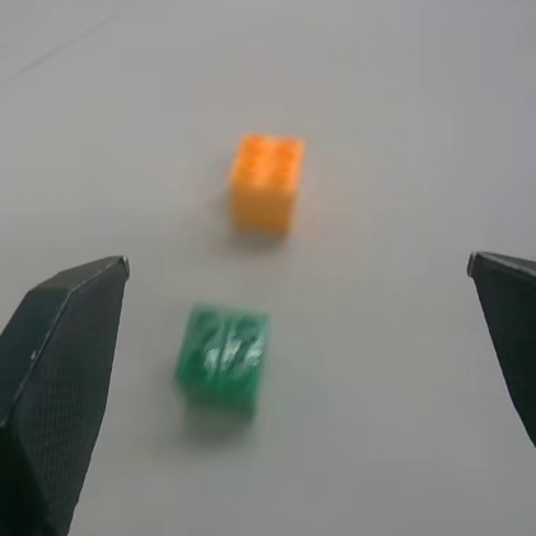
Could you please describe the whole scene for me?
Two small block-like objects, one orange with bumps on top and one shiny green, rest on a plain light grey surface. The dark fingers of a gripper reach in from the left and right edges, and the picture is slightly blurry.
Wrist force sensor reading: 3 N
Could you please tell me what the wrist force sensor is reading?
It reads 3 N.
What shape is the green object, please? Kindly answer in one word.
Cube
Jaw opening for the yellow-orange cube @ (268, 181)? Tell me briefly.
The yellow-orange cube @ (268, 181) is approximately 3.2 cm in width.
how long is the yellow-orange cube @ (268, 181)
Tell me briefly.
End to end, the yellow-orange cube @ (268, 181) spans about 4.8 cm.
